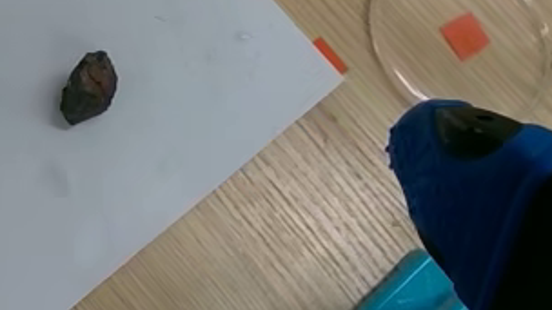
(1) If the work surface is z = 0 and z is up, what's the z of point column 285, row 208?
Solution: 0 millimeters.
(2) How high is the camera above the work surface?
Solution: 268 millimeters.
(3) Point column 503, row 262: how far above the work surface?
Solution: 184 millimeters.
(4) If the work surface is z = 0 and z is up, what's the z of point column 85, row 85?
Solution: 20 millimeters.
